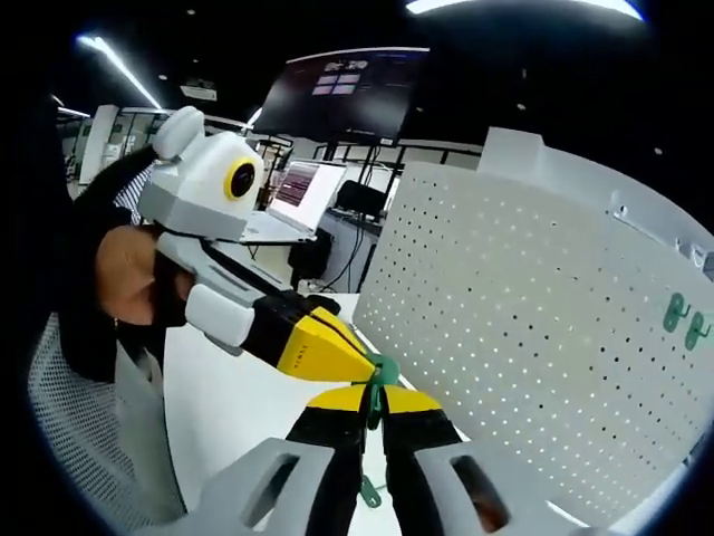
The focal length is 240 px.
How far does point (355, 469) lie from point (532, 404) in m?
0.291

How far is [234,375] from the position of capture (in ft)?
0.887

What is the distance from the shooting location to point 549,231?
223 mm

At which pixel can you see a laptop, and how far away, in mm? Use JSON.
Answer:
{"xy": [302, 184], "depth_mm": 745}

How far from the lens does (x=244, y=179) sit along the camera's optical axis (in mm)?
120

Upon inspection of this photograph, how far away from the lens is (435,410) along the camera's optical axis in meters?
0.076

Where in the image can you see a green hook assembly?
(377,391)

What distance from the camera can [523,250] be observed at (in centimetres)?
25.0

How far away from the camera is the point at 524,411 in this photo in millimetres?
219

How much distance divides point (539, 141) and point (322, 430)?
10.248ft

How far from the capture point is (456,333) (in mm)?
318

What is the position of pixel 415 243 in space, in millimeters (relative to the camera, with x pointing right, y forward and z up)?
(77, 392, 51)

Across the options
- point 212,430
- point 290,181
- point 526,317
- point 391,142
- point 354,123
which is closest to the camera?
point 212,430

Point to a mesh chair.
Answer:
(79, 423)

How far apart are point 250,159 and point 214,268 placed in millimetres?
69

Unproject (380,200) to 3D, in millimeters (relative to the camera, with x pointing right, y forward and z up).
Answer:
(134, 2842, 916)

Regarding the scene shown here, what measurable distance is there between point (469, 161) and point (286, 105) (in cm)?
338.1

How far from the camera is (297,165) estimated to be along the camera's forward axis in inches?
31.41

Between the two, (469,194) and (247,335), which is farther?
(469,194)

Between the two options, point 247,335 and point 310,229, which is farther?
point 310,229

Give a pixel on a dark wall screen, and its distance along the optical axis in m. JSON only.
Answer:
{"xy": [346, 95], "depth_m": 0.535}
